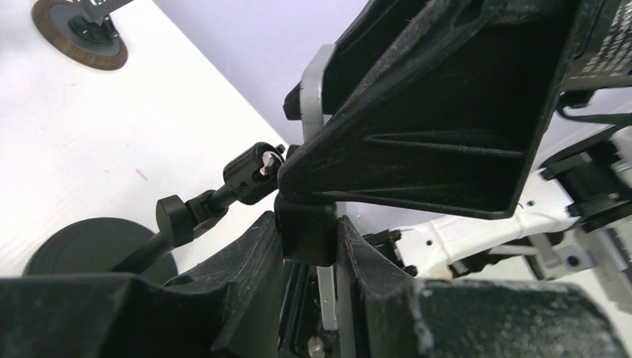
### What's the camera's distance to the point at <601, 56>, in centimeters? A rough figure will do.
I'd estimate 12 cm.

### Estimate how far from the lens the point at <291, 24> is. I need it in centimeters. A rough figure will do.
About 57 cm.

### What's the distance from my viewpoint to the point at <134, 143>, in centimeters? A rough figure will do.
The camera is 36 cm from the point at <134, 143>.

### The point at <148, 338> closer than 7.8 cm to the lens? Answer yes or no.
yes

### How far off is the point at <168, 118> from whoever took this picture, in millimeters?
The camera is 421 mm from the point at <168, 118>.

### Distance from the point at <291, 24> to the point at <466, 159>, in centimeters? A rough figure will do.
It's about 55 cm.

